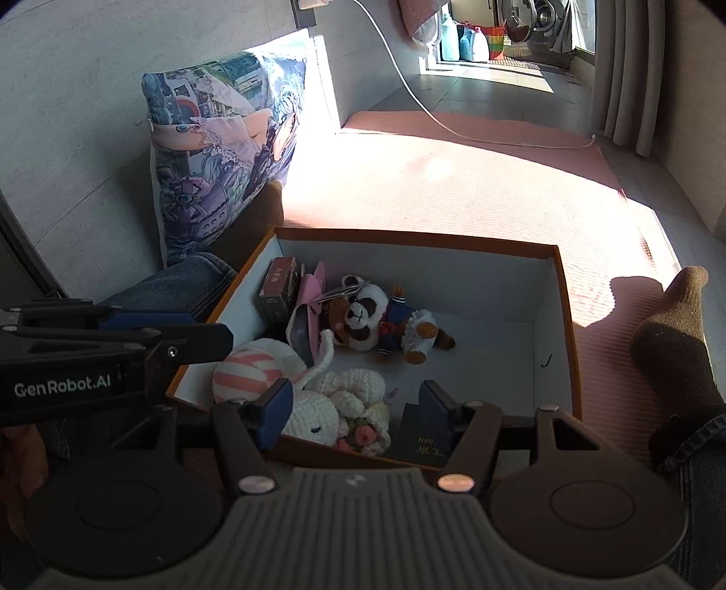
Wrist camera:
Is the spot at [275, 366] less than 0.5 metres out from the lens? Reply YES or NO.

YES.

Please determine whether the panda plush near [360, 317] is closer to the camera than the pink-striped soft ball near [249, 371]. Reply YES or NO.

NO.

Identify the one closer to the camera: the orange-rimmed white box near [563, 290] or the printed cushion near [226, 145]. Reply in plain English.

The closer one is the orange-rimmed white box.

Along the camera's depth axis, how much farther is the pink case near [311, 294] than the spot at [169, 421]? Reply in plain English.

The pink case near [311, 294] sits 0.261 metres further back.

